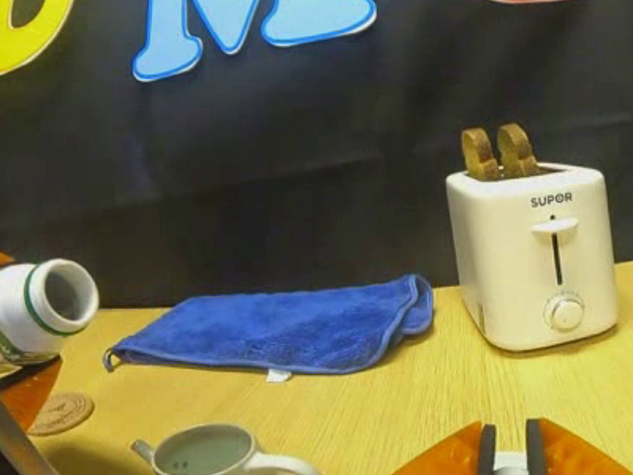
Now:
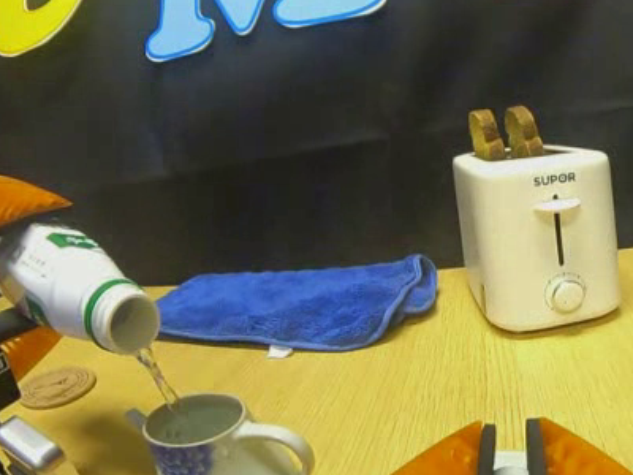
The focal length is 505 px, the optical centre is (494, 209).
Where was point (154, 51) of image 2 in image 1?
[141, 70]
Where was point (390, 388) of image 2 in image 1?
[393, 410]
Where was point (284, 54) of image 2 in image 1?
[273, 73]
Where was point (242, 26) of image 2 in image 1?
[230, 44]
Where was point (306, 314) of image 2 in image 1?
[303, 337]
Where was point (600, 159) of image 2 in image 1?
[595, 177]
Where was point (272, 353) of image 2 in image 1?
[271, 377]
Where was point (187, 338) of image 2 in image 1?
[184, 362]
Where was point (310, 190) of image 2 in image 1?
[303, 210]
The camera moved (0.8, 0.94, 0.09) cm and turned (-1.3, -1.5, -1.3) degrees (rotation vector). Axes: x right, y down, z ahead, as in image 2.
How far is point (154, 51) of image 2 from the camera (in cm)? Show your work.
Same point in image 1: (141, 70)
Lens distortion: too large to triangulate
Estimated depth ≈ 58.3 cm
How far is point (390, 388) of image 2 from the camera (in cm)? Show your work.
Same point in image 1: (393, 410)
Lens distortion: too large to triangulate
Estimated depth ≈ 36.2 cm
